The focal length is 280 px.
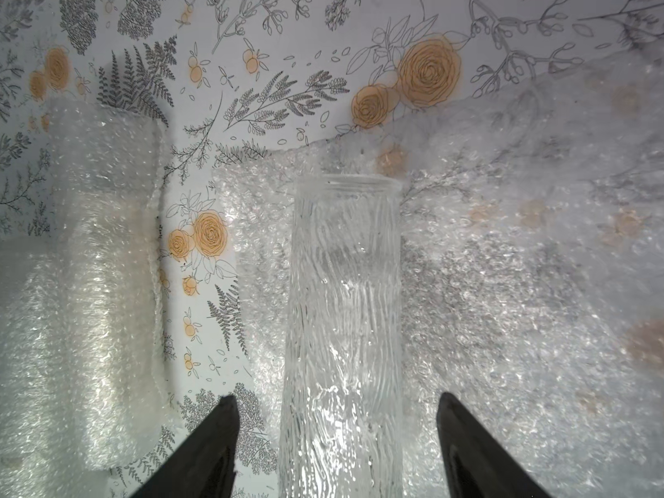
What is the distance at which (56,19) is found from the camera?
0.30 metres

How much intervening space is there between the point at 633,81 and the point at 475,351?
0.17 meters

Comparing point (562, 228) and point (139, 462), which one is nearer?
point (562, 228)

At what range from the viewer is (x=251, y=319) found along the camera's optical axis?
0.26 metres

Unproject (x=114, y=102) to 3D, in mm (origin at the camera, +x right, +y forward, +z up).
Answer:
(-220, 285, 138)

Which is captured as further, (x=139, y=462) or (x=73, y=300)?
(x=139, y=462)

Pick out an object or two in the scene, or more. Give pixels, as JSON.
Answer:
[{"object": "vase", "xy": [345, 323]}]

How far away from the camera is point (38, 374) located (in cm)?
28.1

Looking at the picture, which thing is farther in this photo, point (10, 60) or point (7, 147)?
point (7, 147)

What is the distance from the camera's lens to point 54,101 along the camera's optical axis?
0.725 feet

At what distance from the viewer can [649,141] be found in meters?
0.15

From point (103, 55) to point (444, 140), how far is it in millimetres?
337

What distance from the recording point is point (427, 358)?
0.666 ft

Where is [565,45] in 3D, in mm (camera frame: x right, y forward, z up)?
(132, 156, 107)

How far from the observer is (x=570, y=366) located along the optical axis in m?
0.17

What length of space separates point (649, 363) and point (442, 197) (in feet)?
0.49

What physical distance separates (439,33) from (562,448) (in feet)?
0.86

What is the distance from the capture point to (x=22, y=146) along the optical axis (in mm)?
349
